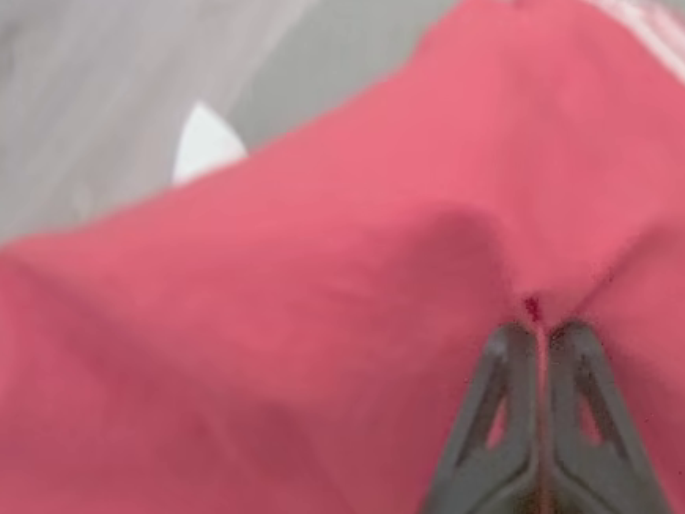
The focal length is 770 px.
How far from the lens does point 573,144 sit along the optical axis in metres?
0.130

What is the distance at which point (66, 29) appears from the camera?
992 millimetres

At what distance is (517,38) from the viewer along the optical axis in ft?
0.512

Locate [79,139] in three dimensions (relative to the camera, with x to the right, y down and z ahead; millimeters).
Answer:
(-261, -120, 878)

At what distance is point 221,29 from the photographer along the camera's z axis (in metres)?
0.965

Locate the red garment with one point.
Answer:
(317, 341)

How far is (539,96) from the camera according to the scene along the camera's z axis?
0.465 feet

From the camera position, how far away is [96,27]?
988 mm

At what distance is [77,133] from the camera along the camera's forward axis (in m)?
0.884

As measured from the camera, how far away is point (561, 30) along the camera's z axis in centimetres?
16.0
